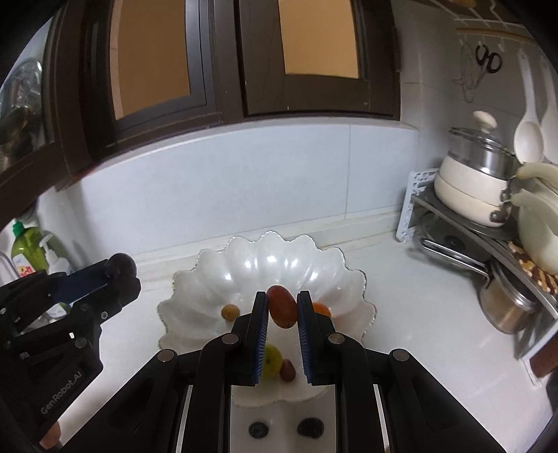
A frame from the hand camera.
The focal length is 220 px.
- what depth is the small red fruit near (288, 370) at
Report lengths in centimeters. Format: JSON
- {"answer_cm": 22.2}
- Need the closer of the reddish oval tomato near (282, 311) and the bowl near (272, 258) to the camera. Format: JSON
- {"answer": "reddish oval tomato"}
- Depth estimate for the surface at (242, 377), please. Report lengths in centimeters. Format: JSON
- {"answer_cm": 6.5}
- How far off is the small tan fruit near (230, 311) from whoever took this picture? Report lengths in centimeters. Format: JSON
- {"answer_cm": 29.4}
- closer to camera: the green fruit near (272, 359) or the surface at (416, 150)? Format: JSON
- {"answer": "green fruit near (272, 359)"}
